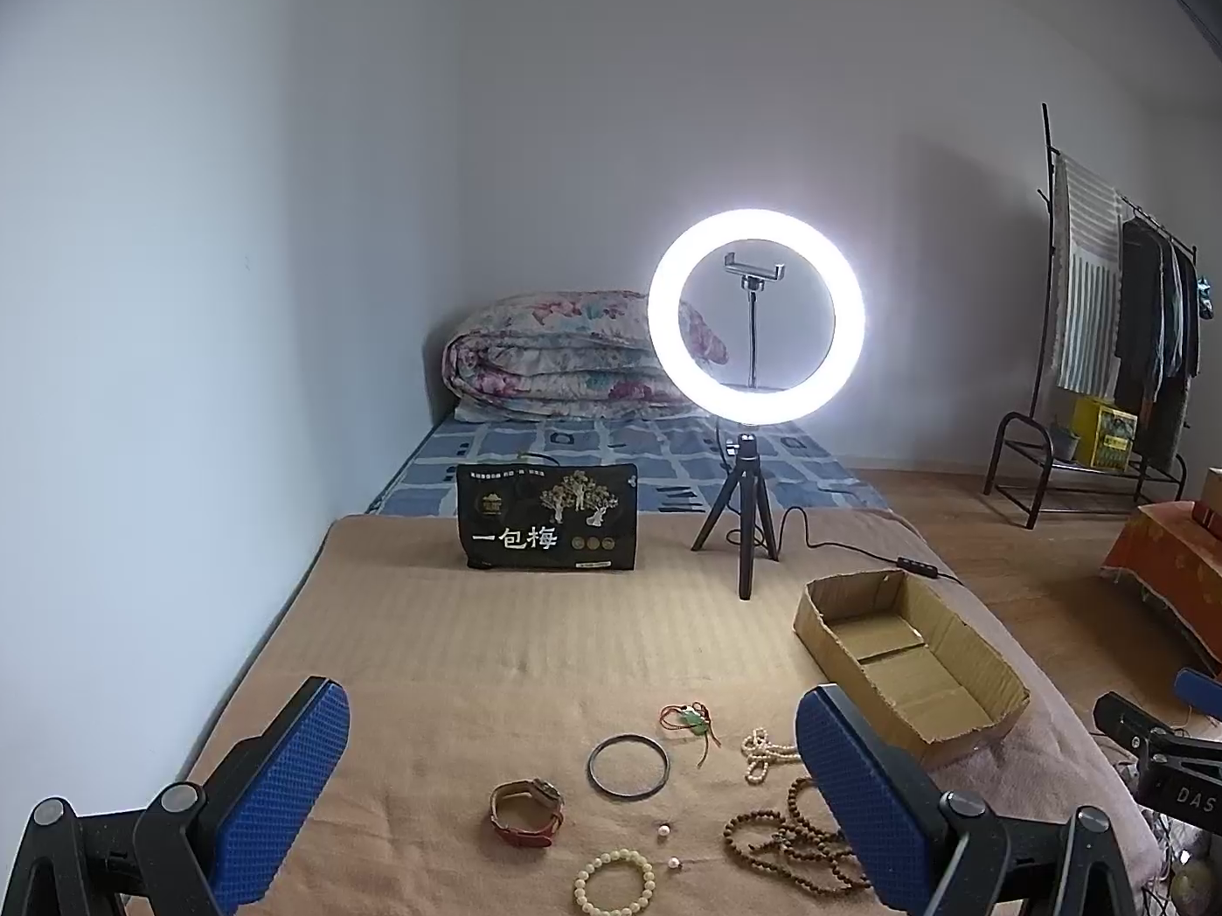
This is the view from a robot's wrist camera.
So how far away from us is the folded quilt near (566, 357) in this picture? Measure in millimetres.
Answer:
Around 1346 mm.
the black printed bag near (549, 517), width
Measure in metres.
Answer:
roughly 0.142 m
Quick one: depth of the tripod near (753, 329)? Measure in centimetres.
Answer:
Roughly 58.1 cm from the viewpoint.
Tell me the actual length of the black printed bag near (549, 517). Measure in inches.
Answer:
Maybe 9.3 in.
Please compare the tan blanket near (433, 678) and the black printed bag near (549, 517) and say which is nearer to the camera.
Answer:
Closer: the tan blanket
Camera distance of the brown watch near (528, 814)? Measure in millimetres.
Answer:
Approximately 396 mm.
